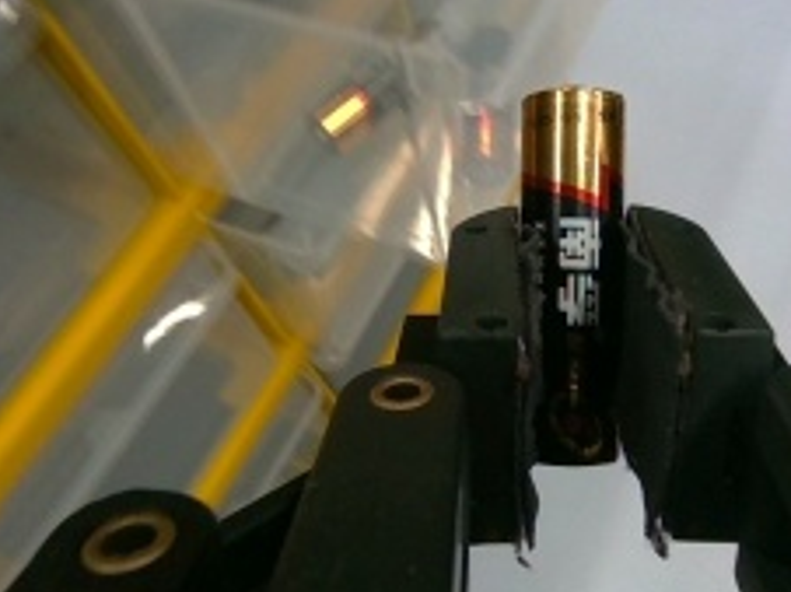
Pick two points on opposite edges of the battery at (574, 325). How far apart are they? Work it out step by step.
Real size ~ 4.5 cm
Endpoints: (574, 85), (574, 464)
Apparent size = 464 - 85 = 379 px
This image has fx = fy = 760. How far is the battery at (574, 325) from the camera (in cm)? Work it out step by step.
Depth = focal length * real size / apparent size = 760 * 4.5 / 379 = 9.0 cm
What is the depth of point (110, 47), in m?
0.163
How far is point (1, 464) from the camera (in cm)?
18.0
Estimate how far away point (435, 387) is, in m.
0.071
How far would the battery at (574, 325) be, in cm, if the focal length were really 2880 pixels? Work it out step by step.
Depth = focal length * real size / apparent size = 2880 * 4.5 / 379 = 34.2 cm
